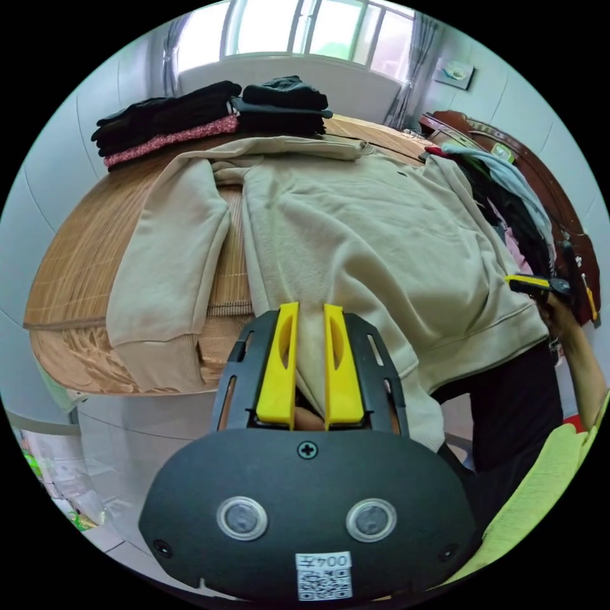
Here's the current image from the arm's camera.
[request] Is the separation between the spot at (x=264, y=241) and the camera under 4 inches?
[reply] Nope.
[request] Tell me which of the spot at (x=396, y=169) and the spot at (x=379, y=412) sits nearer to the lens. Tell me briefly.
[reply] Pretty sure it's the spot at (x=379, y=412).
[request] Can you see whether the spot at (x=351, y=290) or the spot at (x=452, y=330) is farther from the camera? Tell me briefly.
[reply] The spot at (x=452, y=330), by depth.
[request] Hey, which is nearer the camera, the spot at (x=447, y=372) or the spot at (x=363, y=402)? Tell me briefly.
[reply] Should be the spot at (x=363, y=402).
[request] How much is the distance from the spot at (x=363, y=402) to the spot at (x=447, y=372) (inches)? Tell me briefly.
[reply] About 12.9 inches apart.
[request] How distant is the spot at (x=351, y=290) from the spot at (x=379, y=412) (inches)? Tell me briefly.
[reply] About 5.0 inches apart.
